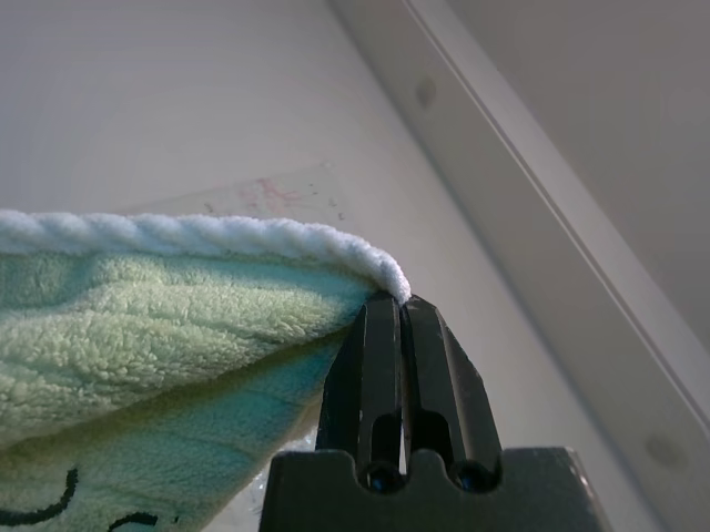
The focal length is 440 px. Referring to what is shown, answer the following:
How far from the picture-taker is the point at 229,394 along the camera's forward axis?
0.429ft

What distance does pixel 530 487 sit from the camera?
6.4 centimetres

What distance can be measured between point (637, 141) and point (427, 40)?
0.701 m

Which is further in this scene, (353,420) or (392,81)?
(392,81)

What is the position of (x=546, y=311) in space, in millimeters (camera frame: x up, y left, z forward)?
(-155, -643, 1422)

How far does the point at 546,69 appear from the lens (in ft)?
4.286

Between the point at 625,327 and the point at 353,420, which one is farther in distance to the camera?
the point at 625,327

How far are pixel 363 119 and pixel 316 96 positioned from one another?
7.00 inches

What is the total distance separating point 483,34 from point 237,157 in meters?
0.889

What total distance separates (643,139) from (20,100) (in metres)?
1.656

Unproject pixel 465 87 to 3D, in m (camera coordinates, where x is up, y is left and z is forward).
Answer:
(0.559, -0.367, 1.373)

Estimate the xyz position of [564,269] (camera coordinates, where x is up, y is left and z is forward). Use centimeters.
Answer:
(-1.6, -65.4, 132.4)

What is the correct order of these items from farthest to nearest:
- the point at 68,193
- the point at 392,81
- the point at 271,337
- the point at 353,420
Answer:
the point at 392,81 > the point at 68,193 > the point at 271,337 > the point at 353,420

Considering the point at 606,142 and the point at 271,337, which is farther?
the point at 606,142

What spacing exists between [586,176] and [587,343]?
510mm

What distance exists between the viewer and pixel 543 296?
1410mm

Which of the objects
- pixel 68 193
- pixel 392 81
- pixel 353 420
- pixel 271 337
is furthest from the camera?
pixel 392 81

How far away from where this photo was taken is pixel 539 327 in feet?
4.803

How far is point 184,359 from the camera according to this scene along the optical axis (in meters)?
0.120

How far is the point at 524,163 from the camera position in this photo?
131.9 centimetres

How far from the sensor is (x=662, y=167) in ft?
3.813

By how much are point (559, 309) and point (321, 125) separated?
0.975m

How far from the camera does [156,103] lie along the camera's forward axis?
127.8 cm
